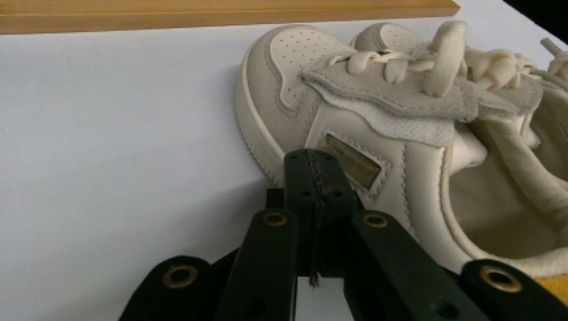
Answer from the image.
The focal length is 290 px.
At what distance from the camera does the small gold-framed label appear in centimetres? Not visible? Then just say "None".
10.3 centimeters.
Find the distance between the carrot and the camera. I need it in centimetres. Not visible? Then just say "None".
None
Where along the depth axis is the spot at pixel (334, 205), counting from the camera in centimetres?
7.9 centimeters.
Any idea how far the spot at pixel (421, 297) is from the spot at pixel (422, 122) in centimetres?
7.0 centimeters.
